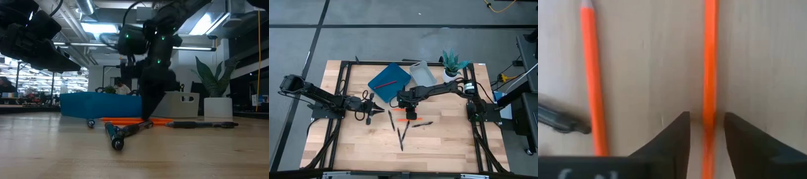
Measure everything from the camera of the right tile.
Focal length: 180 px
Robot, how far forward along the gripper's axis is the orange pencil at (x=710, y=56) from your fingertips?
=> 6 millimeters
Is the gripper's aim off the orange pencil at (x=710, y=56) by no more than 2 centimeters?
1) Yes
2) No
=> 2)
